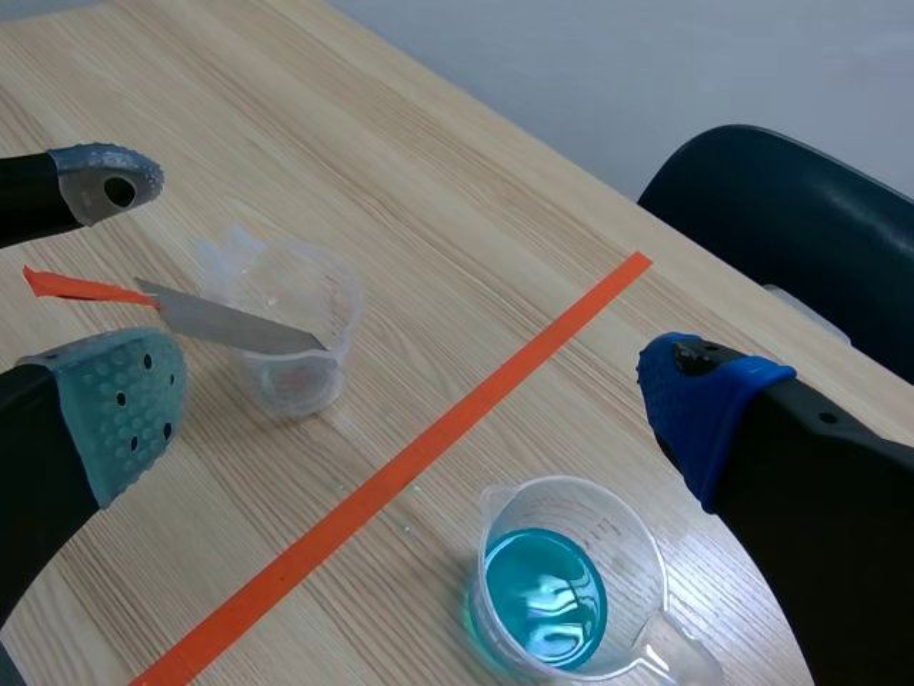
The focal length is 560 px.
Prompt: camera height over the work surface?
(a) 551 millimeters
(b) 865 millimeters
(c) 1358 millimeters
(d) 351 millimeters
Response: d

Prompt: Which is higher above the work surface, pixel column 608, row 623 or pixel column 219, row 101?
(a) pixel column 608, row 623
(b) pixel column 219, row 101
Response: a

